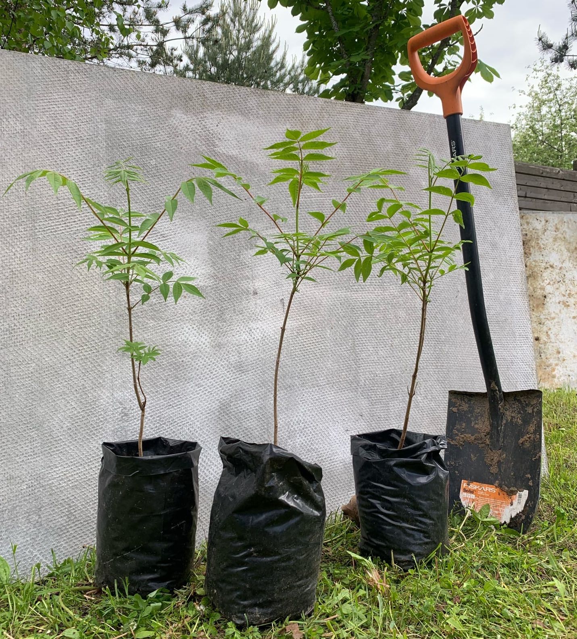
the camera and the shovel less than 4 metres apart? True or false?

true

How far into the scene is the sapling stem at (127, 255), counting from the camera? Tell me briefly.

Approximately 1.26 metres.

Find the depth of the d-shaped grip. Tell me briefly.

About 1.63 metres.

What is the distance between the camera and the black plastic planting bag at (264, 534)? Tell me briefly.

Estimated at 1.28 metres.

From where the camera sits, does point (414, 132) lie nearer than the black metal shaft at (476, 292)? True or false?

false

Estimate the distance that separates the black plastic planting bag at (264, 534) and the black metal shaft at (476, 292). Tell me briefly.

0.76 metres or so.

